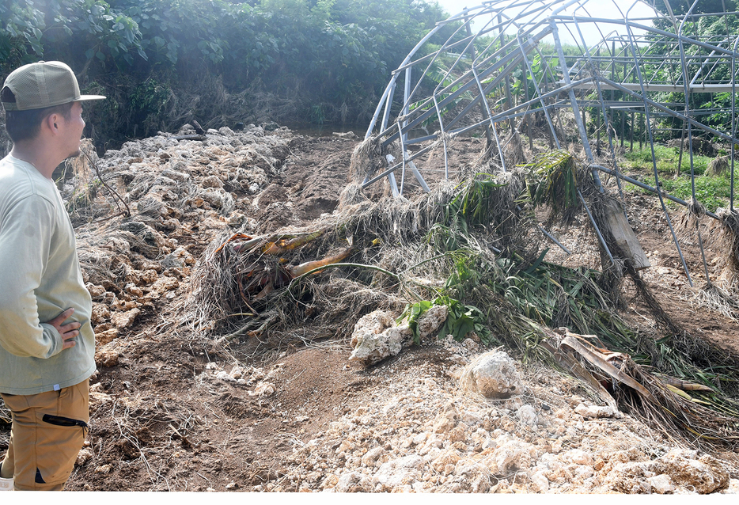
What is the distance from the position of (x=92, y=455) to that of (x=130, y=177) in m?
5.25

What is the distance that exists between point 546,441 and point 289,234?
2.79 meters

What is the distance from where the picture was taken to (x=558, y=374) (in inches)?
106

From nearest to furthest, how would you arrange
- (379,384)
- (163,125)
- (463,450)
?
(463,450) → (379,384) → (163,125)

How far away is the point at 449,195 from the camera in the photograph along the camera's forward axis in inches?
162

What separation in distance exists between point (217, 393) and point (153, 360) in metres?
0.60

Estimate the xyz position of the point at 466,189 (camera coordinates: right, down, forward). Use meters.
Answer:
(0.79, -0.51, 3.96)

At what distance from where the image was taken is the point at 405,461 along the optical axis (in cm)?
199

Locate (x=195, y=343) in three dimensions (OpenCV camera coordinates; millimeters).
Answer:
(-1261, 658, 3535)

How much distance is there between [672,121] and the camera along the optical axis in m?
10.5

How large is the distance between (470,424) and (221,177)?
19.9ft

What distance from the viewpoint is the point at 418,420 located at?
2.29 metres

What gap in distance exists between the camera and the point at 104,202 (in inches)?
239

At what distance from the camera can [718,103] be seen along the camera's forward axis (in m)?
9.80

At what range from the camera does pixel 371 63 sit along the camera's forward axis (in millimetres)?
13828

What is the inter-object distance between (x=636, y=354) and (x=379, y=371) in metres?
1.89

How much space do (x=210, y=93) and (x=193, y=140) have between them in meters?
3.37

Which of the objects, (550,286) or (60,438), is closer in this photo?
(60,438)

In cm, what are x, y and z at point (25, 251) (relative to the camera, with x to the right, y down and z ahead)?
(-96, 0, 136)

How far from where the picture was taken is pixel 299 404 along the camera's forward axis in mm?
2822

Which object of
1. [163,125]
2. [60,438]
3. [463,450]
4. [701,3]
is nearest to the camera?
[60,438]

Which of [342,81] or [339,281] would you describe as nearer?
[339,281]

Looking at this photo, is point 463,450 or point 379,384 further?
point 379,384
